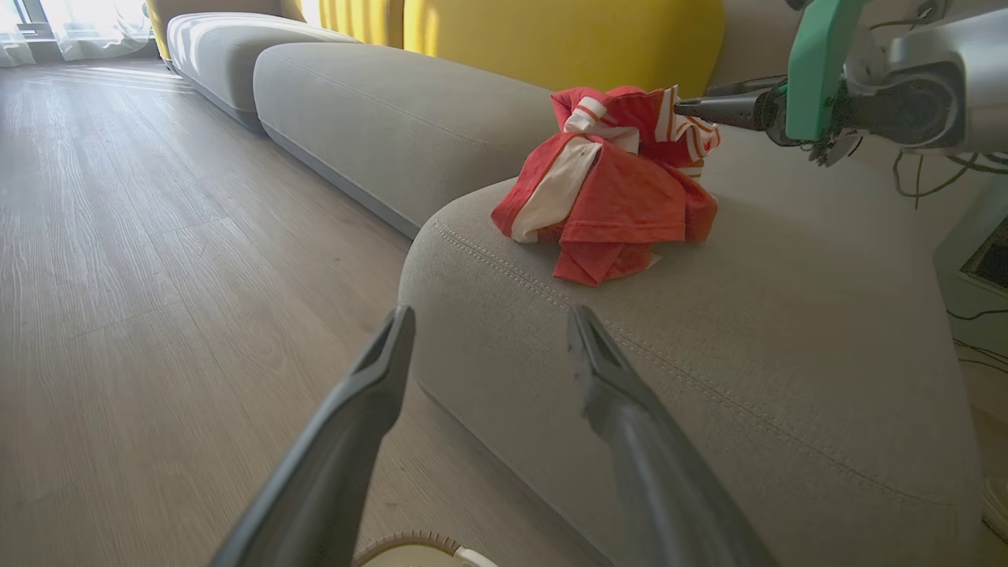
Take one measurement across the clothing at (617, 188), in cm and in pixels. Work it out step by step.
Real span ≈ 18.8 cm
Opposite edges: (571, 280), (669, 88)
Span in the image = √((669 - 571)² + (280 - 88)²) = 216 px
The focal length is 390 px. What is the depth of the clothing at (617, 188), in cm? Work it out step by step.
Depth = focal length × real span / span in the image = 390 × 18.8 / 216 = 33.9 cm
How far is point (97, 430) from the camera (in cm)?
52.5
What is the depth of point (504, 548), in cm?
47.9
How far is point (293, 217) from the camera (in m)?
1.057
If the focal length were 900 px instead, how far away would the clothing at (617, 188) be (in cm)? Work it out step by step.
Depth = focal length × real span / span in the image = 900 × 18.8 / 216 = 78.3 cm
